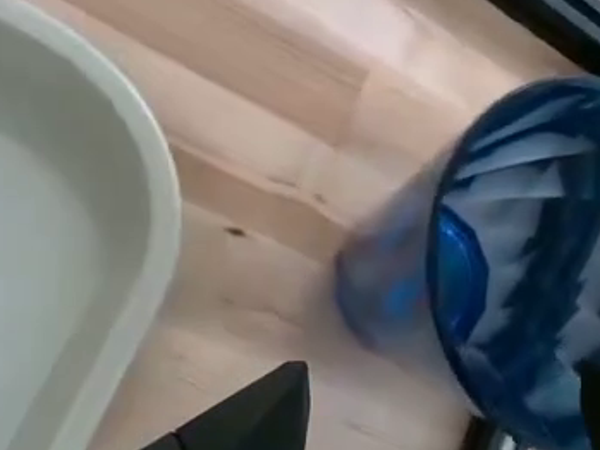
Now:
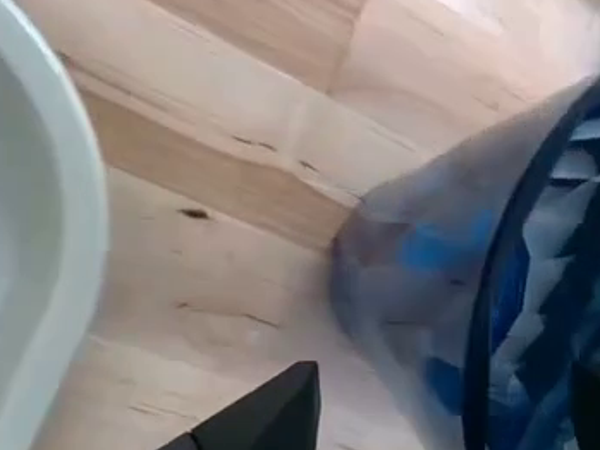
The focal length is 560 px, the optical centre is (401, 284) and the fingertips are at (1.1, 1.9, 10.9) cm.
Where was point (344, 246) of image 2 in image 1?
[347, 255]
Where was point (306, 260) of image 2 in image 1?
[317, 269]
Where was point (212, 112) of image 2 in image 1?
[250, 158]
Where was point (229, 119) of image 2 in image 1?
[262, 163]
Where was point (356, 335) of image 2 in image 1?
[358, 328]
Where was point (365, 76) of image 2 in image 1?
[363, 135]
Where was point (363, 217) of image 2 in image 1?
[362, 232]
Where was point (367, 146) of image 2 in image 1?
[363, 185]
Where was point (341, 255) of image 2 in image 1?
[345, 262]
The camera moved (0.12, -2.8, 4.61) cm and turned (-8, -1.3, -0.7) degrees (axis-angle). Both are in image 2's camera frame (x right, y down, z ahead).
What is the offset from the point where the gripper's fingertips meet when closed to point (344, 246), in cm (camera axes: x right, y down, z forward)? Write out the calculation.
In image 1: (347, 255)
Lens distortion: small
With the camera's turn undone = (347, 255) rotated by (8, 1.3, 0.7) degrees = (360, 175)
Parallax in y = 175 - 246 = -71 px
Pixels from centre = 175 - 284 = -109 px
Depth = (focal length · move down - pixels from centre · move ahead) / parallax = (560 · (-2.8) - (-109) · 4.61) / (-71) = (-1568 - (-502.49)) / (-71) = -1065.51 / (-71) = 15.0 cm
Right of the camera = (x - centre x) · depth / focal length = (344 - 401) · 15.0 / 560 = -1.5 cm
Down from the camera = (y - centre y) · depth / focal length = (246 - 284) · 15.0 / 560 = -1.0 cm
Offset = (right, down, depth) - fingertips = (-1.5, -1.0, 15.0) - (1.1, 1.9, 10.9) = (-2.6, -2.9, 4.1) cm
Between the fingers? no
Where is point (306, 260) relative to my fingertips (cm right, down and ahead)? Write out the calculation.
In image 1: (317, 269)
Lens distortion: small
With the camera's turn undone = (317, 269) rotated by (8, 1.3, 0.7) degrees = (330, 189)
Parallax in y = 189 - 260 = -71 px
Pixels from centre = 189 - 284 = -95 px
Depth = (focal length · move down - pixels from centre · move ahead) / parallax = (560 · (-2.8) - (-95) · 4.61) / (-71) = (-1568 - (-437.95)) / (-71) = -1130.05 / (-71) = 15.9 cm
Right of the camera = (x - centre x) · depth / focal length = (306 - 401) · 15.9 / 560 = -2.7 cm
Down from the camera = (y - centre y) · depth / focal length = (260 - 284) · 15.9 / 560 = -0.7 cm
Offset = (right, down, depth) - fingertips = (-2.7, -0.7, 15.9) - (1.1, 1.9, 10.9) = (-3.8, -2.6, 5.0) cm
Between the fingers? no
